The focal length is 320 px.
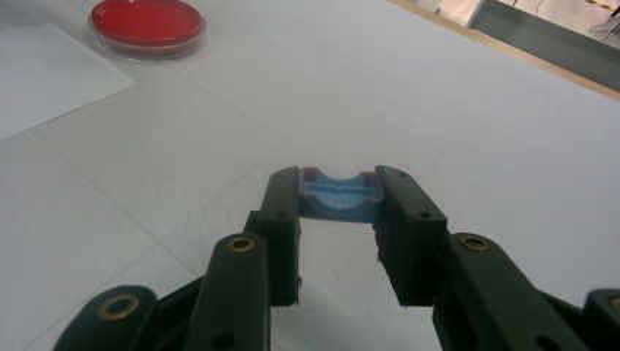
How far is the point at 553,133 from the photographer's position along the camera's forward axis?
0.263 meters

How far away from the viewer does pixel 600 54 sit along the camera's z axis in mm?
1280

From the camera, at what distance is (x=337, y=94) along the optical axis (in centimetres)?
24.0

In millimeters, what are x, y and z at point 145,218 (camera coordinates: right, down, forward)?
(-75, 20, 145)

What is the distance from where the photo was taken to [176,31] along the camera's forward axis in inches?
9.02

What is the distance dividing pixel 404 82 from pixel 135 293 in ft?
0.863

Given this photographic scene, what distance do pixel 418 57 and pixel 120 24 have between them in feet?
0.839

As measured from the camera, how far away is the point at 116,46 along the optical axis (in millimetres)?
213

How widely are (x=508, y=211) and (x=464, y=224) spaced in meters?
0.037

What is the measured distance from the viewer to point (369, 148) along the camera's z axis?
8.13 inches

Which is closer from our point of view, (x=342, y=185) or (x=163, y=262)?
(x=342, y=185)

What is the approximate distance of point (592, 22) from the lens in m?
1.671

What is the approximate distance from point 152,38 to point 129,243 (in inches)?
5.90

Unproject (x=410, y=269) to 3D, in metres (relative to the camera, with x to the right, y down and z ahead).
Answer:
(0.022, 0.020, 0.069)

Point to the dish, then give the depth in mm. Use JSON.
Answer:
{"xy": [146, 25], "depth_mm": 228}

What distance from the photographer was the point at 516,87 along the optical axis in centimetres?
30.8

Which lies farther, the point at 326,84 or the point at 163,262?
the point at 326,84

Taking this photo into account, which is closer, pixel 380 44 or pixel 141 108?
pixel 141 108
